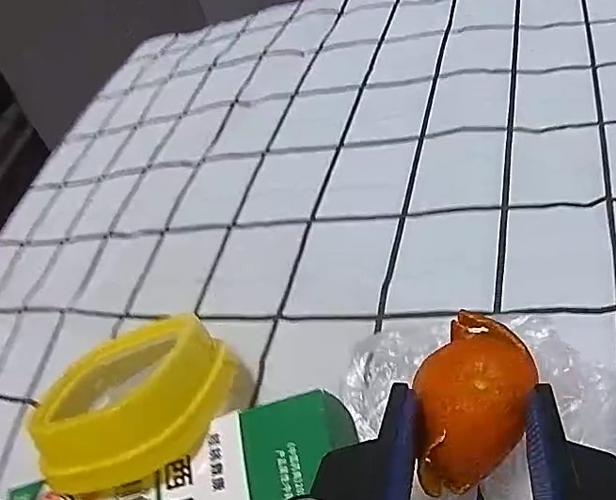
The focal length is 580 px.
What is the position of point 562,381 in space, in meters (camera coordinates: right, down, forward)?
(0.066, 0.035, 0.139)

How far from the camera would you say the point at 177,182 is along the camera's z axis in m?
0.291

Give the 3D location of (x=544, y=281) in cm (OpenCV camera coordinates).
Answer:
(7.5, 1.0, 17.3)

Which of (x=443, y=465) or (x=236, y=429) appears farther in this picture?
(x=236, y=429)

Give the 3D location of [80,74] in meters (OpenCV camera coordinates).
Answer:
(-0.358, -0.258, 0.804)

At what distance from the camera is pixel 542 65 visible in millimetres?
253

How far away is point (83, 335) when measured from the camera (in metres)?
0.243

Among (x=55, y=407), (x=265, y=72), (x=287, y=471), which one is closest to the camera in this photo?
(x=287, y=471)

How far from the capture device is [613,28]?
0.253 metres

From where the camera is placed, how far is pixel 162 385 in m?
0.155

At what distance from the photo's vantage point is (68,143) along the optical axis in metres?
0.388

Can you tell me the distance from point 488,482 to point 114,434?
100mm

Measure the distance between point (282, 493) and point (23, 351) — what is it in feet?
0.590

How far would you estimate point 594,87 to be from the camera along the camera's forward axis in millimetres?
228

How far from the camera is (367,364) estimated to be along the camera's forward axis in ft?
0.585

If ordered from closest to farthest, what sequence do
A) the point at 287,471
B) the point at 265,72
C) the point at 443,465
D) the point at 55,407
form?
1. the point at 443,465
2. the point at 287,471
3. the point at 55,407
4. the point at 265,72

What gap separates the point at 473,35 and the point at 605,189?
14.1cm

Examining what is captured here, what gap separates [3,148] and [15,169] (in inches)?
1.33

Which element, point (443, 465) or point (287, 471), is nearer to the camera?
point (443, 465)

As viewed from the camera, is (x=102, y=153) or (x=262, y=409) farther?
(x=102, y=153)

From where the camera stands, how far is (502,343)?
0.401 ft

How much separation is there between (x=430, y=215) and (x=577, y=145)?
0.066 m

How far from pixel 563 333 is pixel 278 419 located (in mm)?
87
